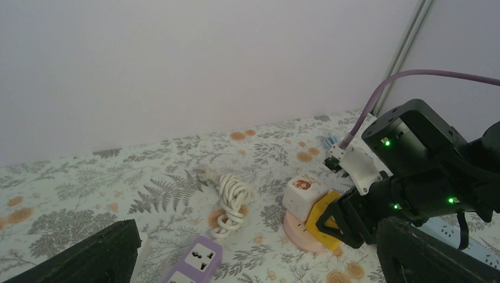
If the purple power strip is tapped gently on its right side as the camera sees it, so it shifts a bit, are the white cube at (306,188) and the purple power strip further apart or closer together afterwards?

Further apart.

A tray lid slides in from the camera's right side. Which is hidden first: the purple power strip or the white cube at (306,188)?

The white cube.

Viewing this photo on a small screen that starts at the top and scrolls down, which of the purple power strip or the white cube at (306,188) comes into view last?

The purple power strip.

